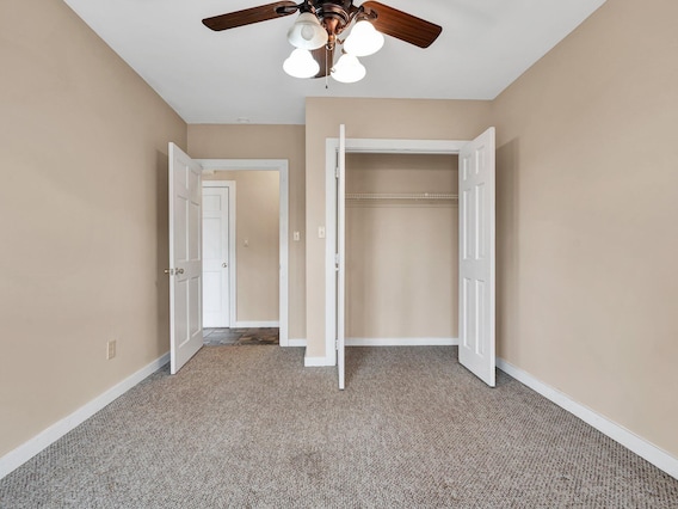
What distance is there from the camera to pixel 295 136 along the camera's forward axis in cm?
371

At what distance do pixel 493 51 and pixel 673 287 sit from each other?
1.84m

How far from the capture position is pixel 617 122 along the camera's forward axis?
1.86 meters

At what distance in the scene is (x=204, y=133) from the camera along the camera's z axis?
366 centimetres

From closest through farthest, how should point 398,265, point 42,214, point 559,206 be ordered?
point 42,214 < point 559,206 < point 398,265

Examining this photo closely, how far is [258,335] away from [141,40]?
128 inches

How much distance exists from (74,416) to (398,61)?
319 centimetres

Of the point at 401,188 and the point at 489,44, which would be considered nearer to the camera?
the point at 489,44

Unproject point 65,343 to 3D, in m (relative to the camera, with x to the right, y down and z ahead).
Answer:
(-1.59, 0.52, 1.89)

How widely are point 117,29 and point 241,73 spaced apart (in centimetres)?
83

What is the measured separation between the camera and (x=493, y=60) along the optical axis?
2.47 m

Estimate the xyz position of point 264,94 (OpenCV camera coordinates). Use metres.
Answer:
(-0.68, -1.45, 2.98)

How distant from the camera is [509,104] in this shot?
2.86 metres

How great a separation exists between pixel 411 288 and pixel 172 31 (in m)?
3.05

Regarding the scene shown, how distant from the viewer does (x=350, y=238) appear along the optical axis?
144 inches

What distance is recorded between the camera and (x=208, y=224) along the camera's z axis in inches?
183

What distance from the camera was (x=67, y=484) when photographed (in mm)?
1468

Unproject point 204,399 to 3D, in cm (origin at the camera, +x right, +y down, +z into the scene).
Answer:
(-96, 104, 234)

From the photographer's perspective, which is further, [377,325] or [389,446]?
[377,325]

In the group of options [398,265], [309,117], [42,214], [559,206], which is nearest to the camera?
[42,214]

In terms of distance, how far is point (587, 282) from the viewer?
2.05 metres

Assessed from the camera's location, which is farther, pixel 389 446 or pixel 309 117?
pixel 309 117

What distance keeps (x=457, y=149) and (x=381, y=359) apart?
211cm
